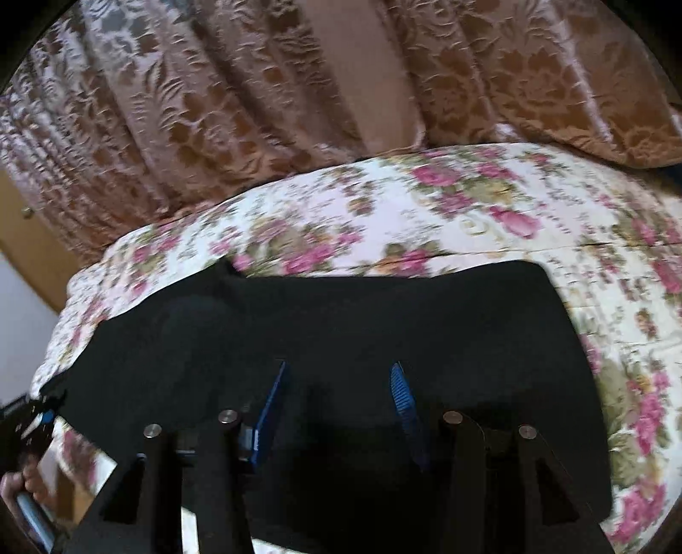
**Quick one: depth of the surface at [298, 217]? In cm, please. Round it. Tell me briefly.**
Its depth is about 34cm.

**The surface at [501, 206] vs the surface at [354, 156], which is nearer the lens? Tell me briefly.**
That would be the surface at [501, 206].

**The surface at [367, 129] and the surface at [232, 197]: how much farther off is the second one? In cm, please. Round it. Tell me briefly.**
Around 12cm deeper.

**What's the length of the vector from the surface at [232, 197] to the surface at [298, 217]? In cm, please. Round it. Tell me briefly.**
~25cm

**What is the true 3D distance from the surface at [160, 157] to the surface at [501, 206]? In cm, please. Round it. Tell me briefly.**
Roughly 58cm.

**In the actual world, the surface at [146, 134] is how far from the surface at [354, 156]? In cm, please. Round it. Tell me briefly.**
Just about 41cm.

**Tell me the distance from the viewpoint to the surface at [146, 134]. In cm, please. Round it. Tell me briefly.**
I'd estimate 32cm.

